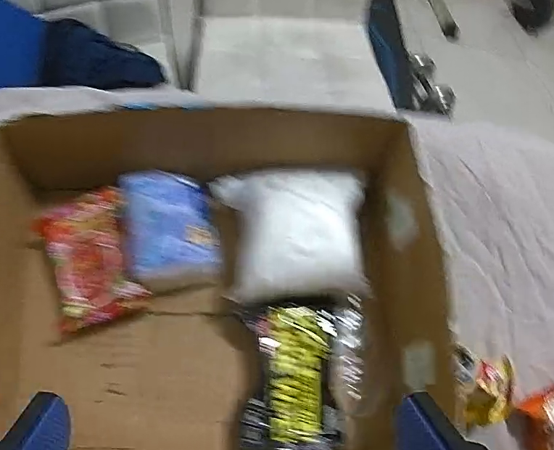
> How far does point column 531, row 314 lie from the point of view of this shot? (in cm)
43 centimeters
> I want to know how far point column 490, row 154 is from the camera. (in cm)
51 centimeters
> Say whether point column 379, row 137 sits closer to the lens than point column 83, row 58 does.
yep
> Which of the two, point column 283, row 384 or point column 371, row 77, is further from the camera?
point column 371, row 77
> What is the distance between the camera and point column 72, row 124? (in cm)
32 centimeters
